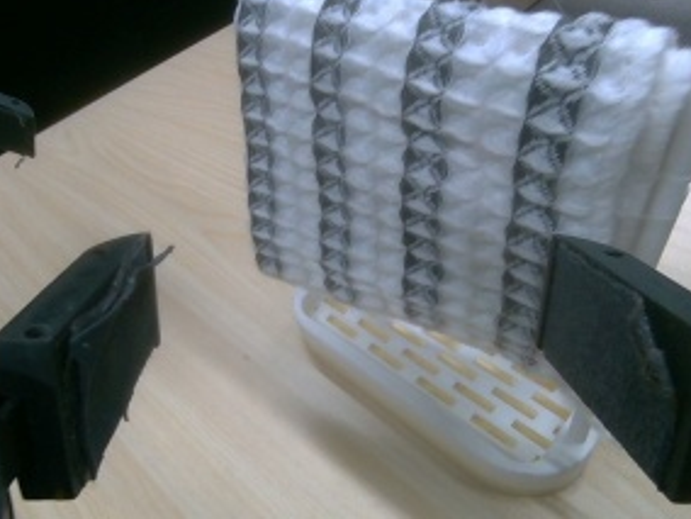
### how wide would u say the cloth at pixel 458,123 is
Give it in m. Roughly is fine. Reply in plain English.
Side to side, the width of the cloth at pixel 458,123 is about 0.13 metres.

